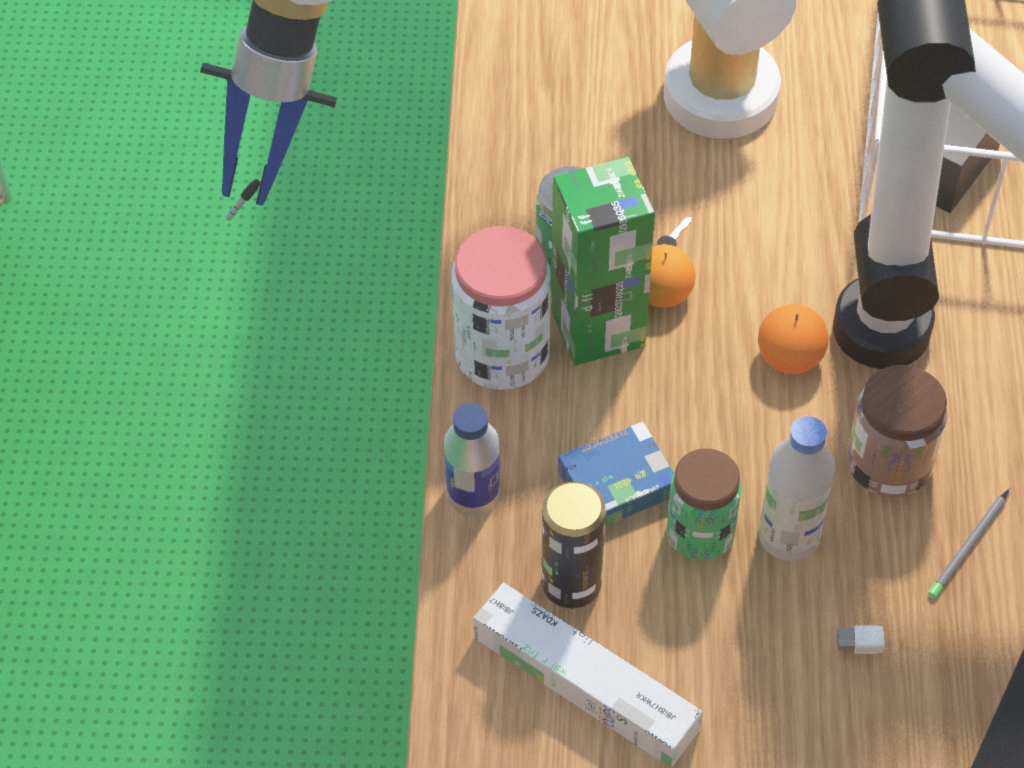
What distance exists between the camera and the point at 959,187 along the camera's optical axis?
2.18 meters

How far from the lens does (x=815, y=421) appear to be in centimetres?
186.2

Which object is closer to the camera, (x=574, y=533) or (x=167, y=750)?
(x=574, y=533)

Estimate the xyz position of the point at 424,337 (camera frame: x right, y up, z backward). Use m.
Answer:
(-0.118, 0.063, -3.008)

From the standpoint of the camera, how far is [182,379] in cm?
297.3

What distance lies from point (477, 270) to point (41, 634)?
3.401 ft

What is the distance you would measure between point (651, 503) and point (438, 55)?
1439 mm

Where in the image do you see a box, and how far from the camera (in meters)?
[587,674], 1.878 meters

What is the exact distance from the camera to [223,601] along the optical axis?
278.2 cm

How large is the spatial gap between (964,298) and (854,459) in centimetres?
24.1

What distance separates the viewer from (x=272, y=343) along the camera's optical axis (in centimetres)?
300.5

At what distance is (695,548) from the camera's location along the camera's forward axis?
6.428 ft

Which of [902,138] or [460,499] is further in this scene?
[460,499]

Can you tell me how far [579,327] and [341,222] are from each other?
1.12 m

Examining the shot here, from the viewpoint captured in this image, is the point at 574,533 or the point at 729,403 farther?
the point at 729,403

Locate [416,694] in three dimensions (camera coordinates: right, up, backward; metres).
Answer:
(-0.082, -0.266, -1.910)

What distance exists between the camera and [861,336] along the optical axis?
2.08 meters

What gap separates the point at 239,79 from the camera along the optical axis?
2.00 meters
